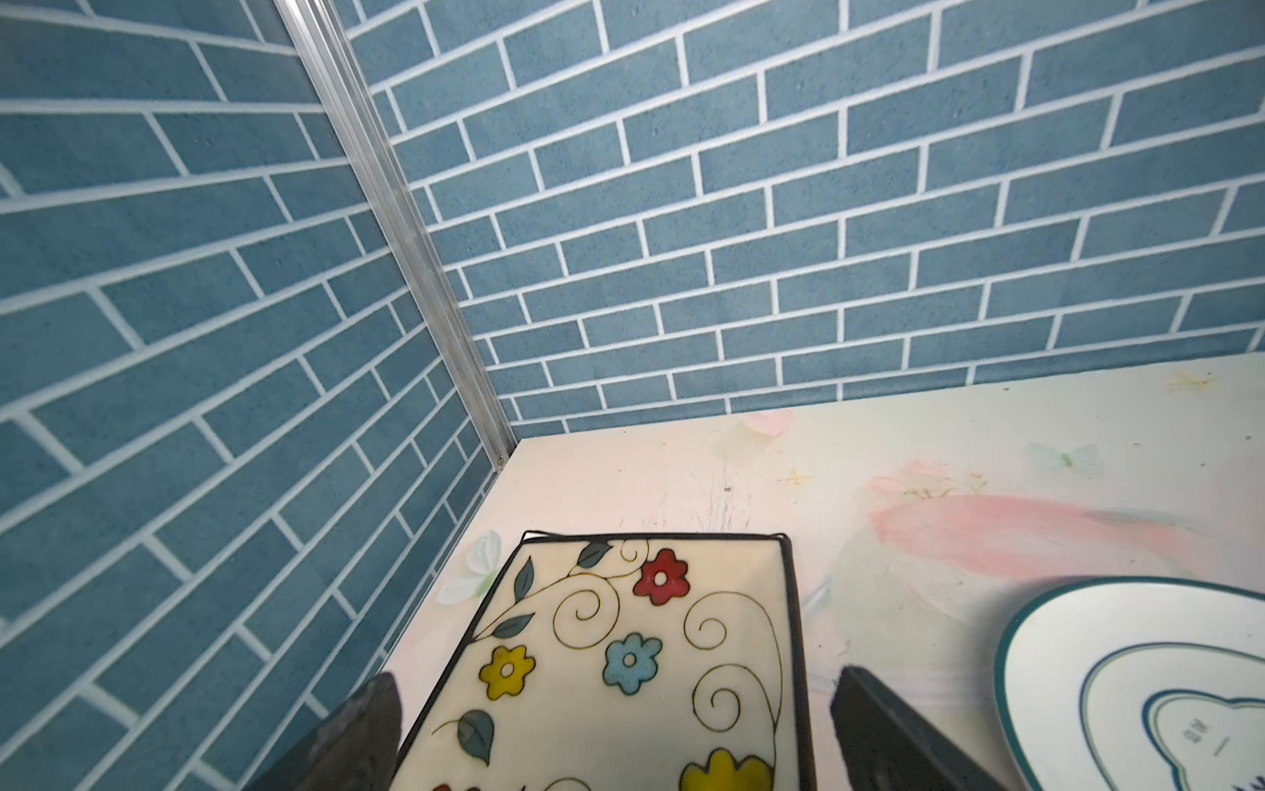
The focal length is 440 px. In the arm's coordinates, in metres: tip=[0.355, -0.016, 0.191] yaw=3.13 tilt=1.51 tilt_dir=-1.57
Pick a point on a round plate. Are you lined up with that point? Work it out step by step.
Round plate: at (1130, 660)
Where the gripper would land if it went straight down: below the image
Offset right in the image ≈ 0.240 m
Offset up in the image ≈ 0.087 m
Image right, in the arm's axes = (cos(yaw), sin(yaw)) = (cos(3.13), sin(3.13)) = (-1.000, 0.012)
Image up, in the arm's axes = (-sin(yaw), cos(yaw)) = (-0.012, -1.000)
Move = offset right × image right + offset up × image up = 0.240 × (-1.000, 0.012) + 0.087 × (-0.012, -1.000) = (-0.241, -0.084) m
Target = tip + move = (0.355, -0.016) + (-0.241, -0.084) = (0.114, -0.100) m
Distance to move = √((-0.241)² + (-0.084)²) = 0.255 m
Lined up (within 0.02 m)? 0.255 ≥ 0.02, so no
